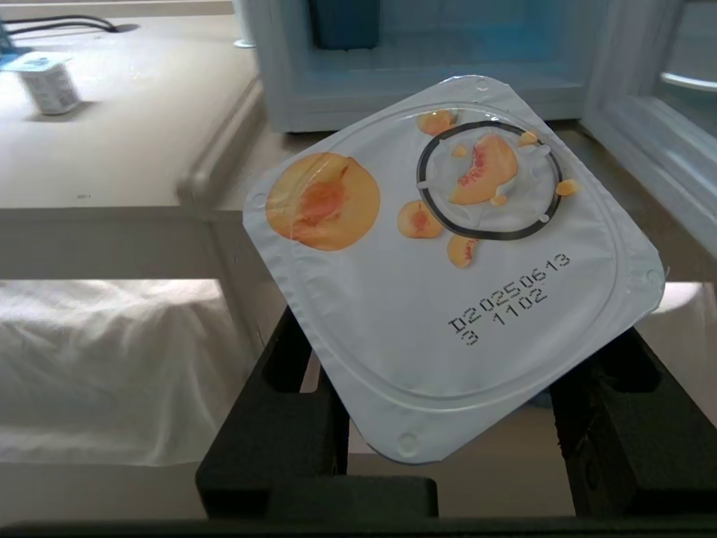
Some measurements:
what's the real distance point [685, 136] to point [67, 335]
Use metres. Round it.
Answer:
0.90
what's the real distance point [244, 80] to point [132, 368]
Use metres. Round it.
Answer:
0.49
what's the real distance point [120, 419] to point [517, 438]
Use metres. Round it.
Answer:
0.68
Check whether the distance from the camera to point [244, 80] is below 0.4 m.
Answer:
No.
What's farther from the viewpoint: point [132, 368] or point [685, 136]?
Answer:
point [132, 368]
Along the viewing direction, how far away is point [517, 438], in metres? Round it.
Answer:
0.80
